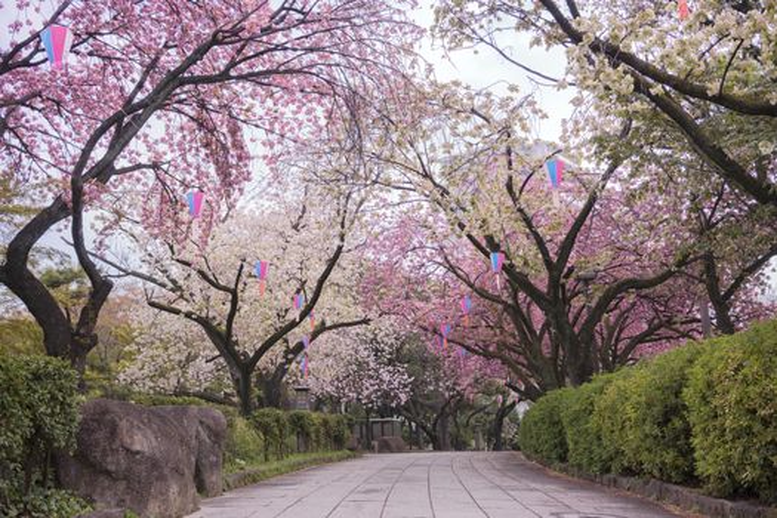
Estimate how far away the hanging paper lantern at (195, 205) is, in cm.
958.6
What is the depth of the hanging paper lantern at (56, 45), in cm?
573.4
